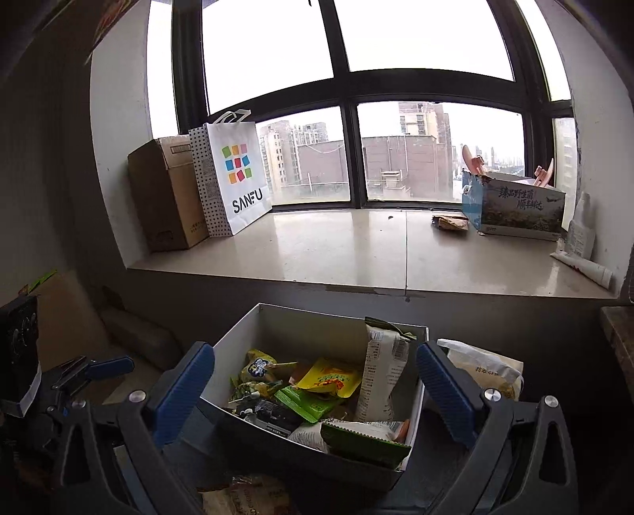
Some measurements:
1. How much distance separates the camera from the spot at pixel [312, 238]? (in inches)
~25.8 inches.
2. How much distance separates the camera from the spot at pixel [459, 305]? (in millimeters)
~358 millimeters.
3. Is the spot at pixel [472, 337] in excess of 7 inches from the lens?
Yes.
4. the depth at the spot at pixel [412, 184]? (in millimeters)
~819 millimeters.
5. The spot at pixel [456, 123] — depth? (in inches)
~25.0 inches.
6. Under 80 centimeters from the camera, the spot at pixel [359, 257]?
Yes.
